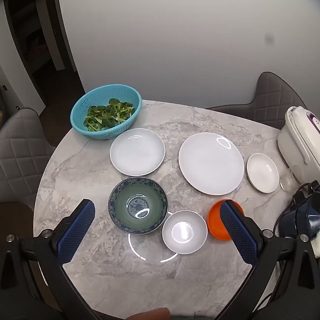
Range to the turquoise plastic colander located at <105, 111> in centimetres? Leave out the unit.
54.2
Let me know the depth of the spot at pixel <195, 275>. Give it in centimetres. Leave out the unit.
31.9
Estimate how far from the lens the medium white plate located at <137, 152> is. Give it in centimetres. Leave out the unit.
49.7
